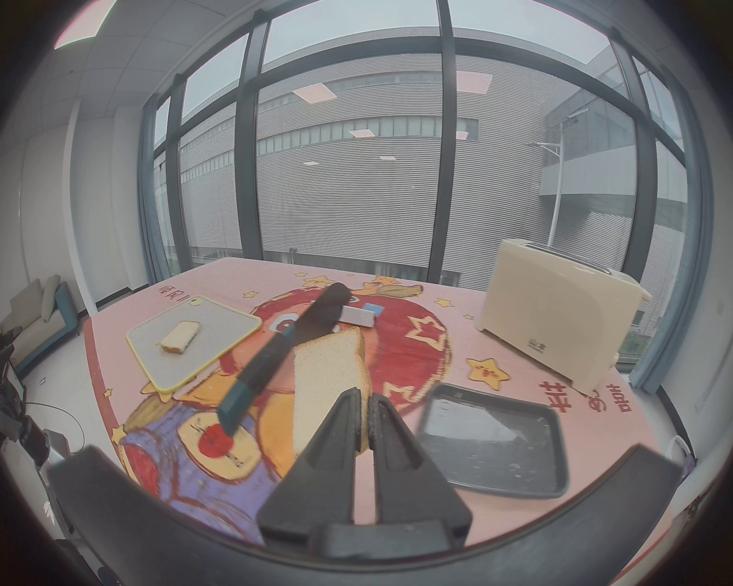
> Is the black tray seen at x=492, y=438 out past 40 cm from the camera? True or false?
false
> What is the depth value of pixel x=268, y=180?
135.6 cm
> How far does pixel x=488, y=224 lie from the point of view of this shot?
99.2 cm
> What's the distance to pixel x=395, y=118 from the camera position?
93.5 cm
> How far off is pixel x=320, y=253 from whoever took this picture?
147.4 cm
> I need to know which is nearer the camera, pixel x=252, y=232 or pixel x=371, y=359.
pixel x=371, y=359
